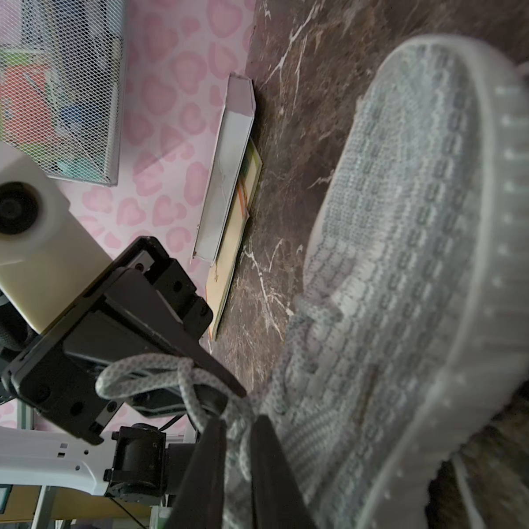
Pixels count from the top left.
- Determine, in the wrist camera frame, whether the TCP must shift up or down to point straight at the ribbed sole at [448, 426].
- up
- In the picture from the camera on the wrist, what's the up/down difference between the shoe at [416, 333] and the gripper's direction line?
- 3.4 cm up
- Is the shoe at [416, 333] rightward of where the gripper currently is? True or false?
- true
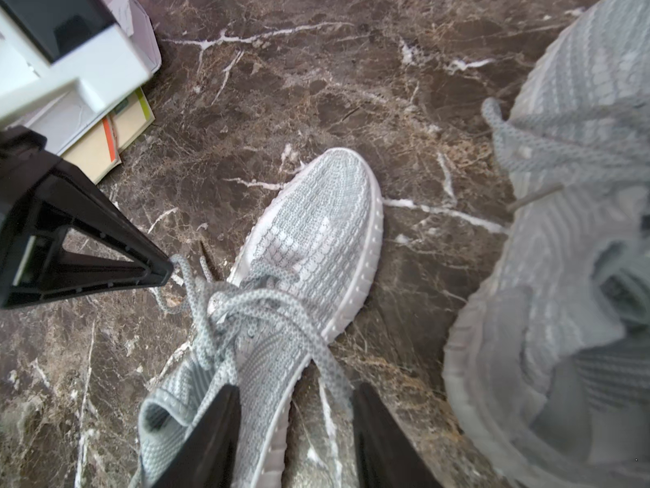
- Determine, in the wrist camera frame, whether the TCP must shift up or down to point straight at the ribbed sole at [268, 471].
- down
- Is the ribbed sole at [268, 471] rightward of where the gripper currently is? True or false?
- false
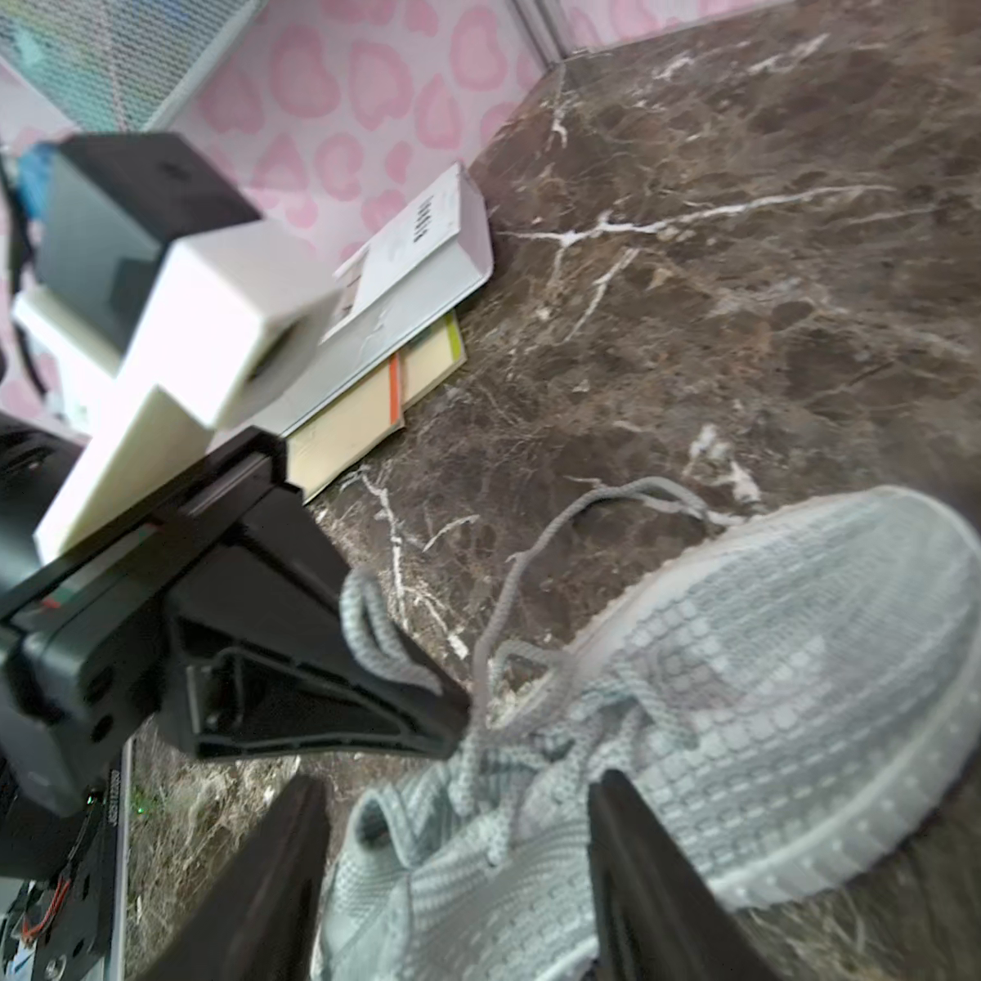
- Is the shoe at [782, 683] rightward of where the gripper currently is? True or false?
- true
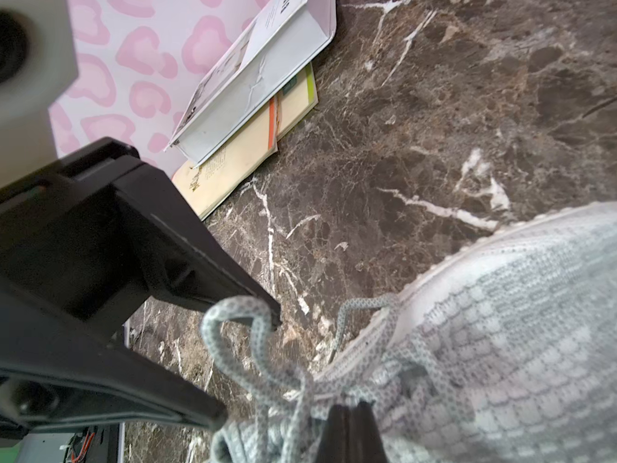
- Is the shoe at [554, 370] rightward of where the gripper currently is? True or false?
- true
